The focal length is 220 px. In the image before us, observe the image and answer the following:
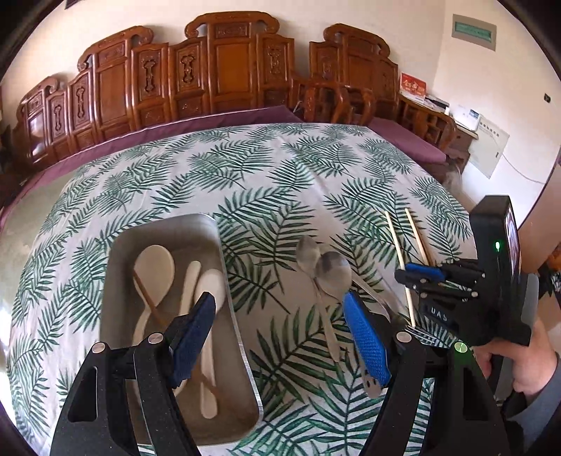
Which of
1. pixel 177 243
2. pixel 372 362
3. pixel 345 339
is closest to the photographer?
pixel 372 362

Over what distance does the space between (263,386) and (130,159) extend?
55.1 cm

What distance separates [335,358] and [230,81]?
125.4 centimetres

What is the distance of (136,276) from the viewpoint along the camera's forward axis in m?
0.19

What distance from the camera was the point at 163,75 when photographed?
77.7 cm

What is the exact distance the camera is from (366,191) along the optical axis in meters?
0.36

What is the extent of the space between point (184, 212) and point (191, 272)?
0.12 metres

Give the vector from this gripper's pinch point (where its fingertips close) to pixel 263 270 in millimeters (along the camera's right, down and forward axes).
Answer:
(-18, 1, 107)

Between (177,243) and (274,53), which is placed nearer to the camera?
(177,243)

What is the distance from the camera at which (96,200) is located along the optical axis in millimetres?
308

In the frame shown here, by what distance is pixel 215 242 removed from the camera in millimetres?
226

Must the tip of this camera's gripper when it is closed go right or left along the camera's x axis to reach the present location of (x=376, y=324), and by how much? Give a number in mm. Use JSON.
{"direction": "right", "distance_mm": 44}

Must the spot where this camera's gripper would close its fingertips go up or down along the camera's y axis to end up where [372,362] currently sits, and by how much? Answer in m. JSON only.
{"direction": "down", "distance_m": 0.017}

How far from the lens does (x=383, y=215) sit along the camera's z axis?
318mm

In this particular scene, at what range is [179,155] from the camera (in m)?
0.42

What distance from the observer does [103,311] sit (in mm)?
131

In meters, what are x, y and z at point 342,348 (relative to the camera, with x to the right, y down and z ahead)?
(0.059, 0.105, 0.181)

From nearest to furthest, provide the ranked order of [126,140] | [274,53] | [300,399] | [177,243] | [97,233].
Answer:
[300,399] < [177,243] < [97,233] < [126,140] < [274,53]

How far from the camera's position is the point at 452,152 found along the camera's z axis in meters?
1.06

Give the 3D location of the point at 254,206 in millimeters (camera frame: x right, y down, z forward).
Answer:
(-38, -48, 311)

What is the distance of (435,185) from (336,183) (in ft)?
0.96

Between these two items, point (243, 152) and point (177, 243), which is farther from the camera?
point (243, 152)

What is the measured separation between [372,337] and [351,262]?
0.18 m

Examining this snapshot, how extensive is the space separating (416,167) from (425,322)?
17.44 inches

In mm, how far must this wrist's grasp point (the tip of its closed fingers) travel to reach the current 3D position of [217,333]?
92

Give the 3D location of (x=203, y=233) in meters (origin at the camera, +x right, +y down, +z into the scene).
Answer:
(-0.083, -0.006, 0.222)

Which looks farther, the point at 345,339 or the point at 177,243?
the point at 177,243
